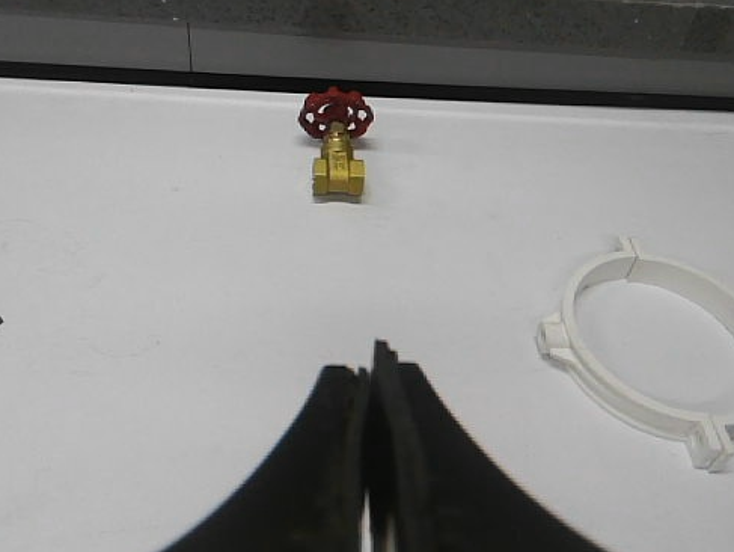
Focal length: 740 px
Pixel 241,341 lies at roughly 41.2 cm from the camera.
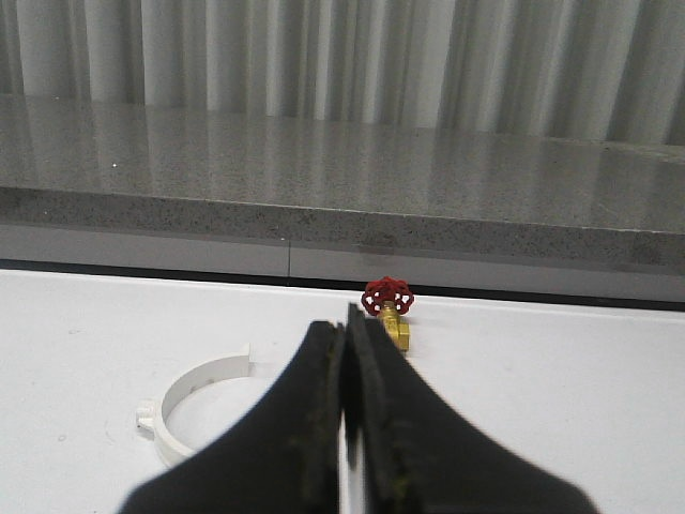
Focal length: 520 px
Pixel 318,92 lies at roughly 111.9 cm from the camera.
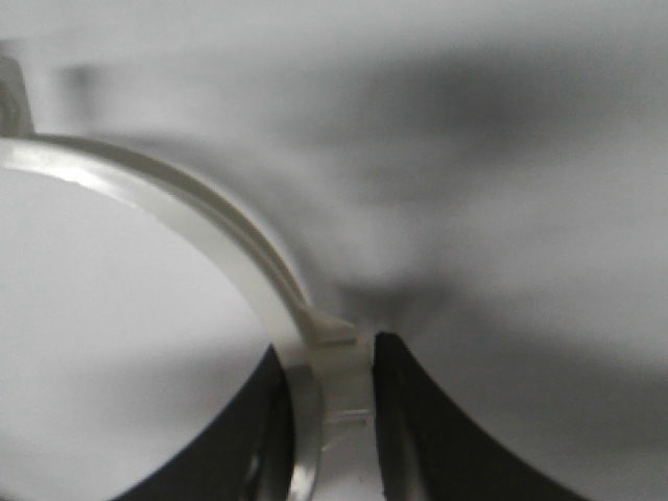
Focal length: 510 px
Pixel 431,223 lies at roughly 12.4 cm from the camera.
